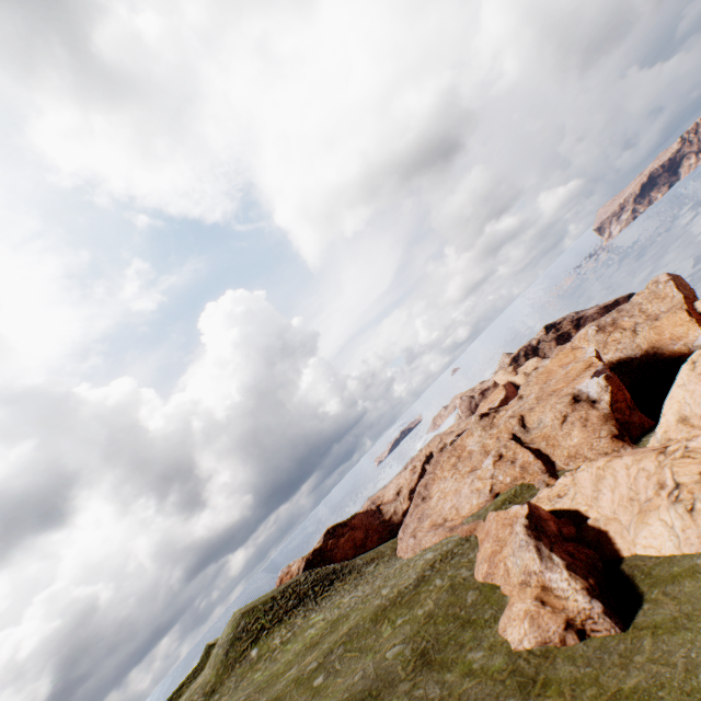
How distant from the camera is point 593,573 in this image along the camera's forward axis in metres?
17.0

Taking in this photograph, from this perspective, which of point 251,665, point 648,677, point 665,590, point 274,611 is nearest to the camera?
point 648,677

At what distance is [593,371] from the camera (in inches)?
1587

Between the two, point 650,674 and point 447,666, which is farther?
point 447,666

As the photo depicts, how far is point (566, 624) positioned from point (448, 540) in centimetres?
2027

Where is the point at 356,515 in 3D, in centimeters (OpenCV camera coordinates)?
(114, 3128, 6650)

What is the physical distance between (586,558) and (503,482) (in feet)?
69.4

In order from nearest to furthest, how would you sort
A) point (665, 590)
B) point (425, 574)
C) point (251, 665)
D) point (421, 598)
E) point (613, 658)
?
point (613, 658) → point (665, 590) → point (421, 598) → point (425, 574) → point (251, 665)

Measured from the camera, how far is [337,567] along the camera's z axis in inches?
1881

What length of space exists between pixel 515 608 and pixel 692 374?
18293 mm

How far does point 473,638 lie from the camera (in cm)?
1756

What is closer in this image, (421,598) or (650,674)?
(650,674)

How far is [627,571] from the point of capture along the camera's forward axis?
16.4 m

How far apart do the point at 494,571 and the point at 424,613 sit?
211 inches

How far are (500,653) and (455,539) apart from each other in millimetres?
18154

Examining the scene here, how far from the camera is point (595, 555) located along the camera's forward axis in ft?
61.2

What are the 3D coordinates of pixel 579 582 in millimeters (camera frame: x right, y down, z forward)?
(9999, 10095, 15273)

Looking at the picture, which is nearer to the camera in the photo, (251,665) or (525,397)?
(251,665)

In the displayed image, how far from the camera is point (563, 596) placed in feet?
51.2

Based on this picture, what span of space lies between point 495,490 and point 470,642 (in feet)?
78.8

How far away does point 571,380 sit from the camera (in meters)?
46.3

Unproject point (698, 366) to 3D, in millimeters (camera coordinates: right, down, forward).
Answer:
(22123, 1010, 22297)

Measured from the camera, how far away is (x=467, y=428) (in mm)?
73000
